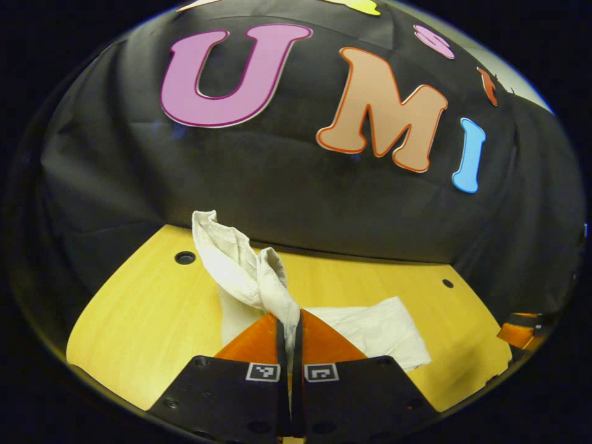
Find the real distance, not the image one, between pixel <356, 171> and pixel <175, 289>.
49.0 cm

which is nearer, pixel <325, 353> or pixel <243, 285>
Pixel <325, 353>

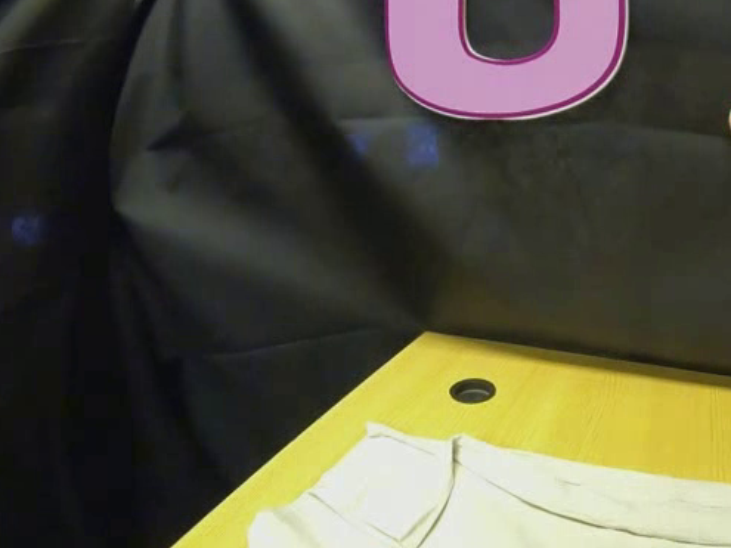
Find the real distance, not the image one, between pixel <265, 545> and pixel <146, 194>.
57.4 cm

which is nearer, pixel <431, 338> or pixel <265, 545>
Pixel <265, 545>

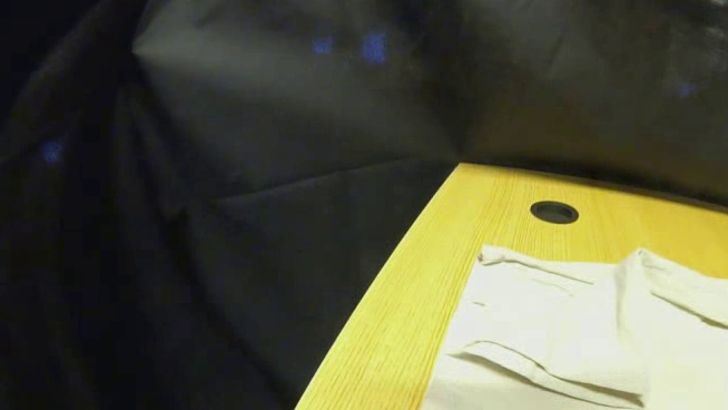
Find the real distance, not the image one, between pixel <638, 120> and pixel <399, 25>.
31.8 cm

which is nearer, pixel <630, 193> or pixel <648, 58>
Pixel <648, 58>

